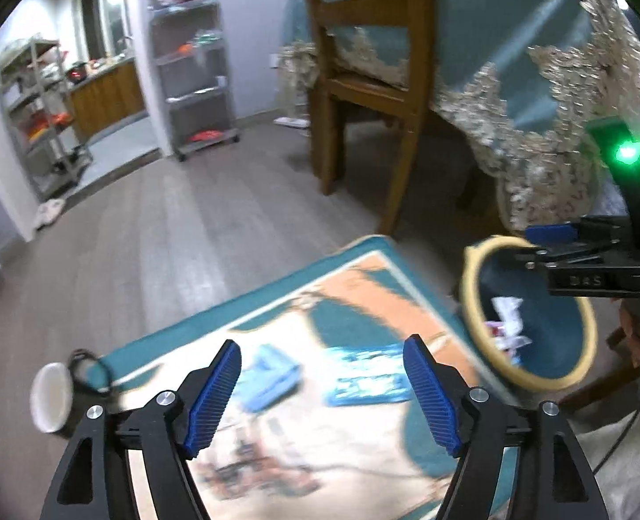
**Question:** What's the range from the camera to the point at (266, 377)?
**Answer:** 25.8 centimeters

**Question:** How far does the point at (345, 261) lie from the point of view of this shot?
**Answer:** 39.1 centimeters

**Question:** How much farther away does the point at (310, 209) sit than the point at (479, 164)?
**Answer:** 42.7 centimeters

